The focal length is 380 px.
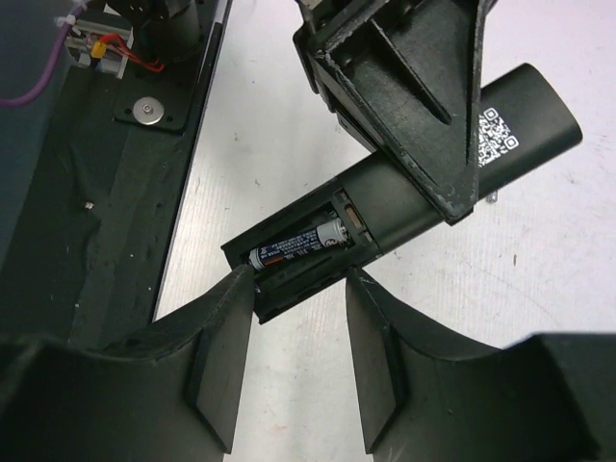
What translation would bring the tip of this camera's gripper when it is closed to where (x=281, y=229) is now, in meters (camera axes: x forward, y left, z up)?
(0.014, 0.008, 0.019)

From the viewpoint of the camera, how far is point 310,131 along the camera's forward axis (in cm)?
39.6

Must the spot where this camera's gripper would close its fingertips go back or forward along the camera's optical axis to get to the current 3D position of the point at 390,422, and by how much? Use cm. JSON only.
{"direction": "back", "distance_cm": 7.0}

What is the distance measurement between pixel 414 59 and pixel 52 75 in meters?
0.370

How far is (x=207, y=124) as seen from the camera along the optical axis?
0.384 m

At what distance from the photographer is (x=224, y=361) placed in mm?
101

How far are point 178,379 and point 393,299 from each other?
0.064m

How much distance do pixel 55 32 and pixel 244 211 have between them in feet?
0.879

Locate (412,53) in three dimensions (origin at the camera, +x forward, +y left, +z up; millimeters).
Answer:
(147, -42, 69)

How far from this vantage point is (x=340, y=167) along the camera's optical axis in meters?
0.392

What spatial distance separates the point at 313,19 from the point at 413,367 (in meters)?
0.126

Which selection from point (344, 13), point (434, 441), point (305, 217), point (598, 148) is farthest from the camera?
point (598, 148)

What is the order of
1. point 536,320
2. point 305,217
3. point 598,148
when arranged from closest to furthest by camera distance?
point 305,217 < point 536,320 < point 598,148

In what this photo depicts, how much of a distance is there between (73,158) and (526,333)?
0.478 metres

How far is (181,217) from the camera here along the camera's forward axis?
36.0 centimetres

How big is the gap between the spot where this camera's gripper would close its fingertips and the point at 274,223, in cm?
2.9

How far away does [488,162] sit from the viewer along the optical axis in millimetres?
147

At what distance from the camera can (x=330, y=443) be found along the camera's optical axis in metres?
0.335

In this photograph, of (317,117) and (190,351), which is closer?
(190,351)

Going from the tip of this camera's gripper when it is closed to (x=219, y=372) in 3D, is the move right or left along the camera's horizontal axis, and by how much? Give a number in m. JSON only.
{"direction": "left", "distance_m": 0.019}

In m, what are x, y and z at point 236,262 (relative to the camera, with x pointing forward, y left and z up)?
(0.167, 0.031, -0.014)

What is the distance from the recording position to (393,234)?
0.502ft

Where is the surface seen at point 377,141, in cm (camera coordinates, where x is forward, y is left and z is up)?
(15.4, -2.9, 3.6)

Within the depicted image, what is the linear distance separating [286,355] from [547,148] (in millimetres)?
272

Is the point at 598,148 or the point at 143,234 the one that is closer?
the point at 143,234

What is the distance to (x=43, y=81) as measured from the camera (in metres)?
0.352

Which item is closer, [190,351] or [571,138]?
[190,351]
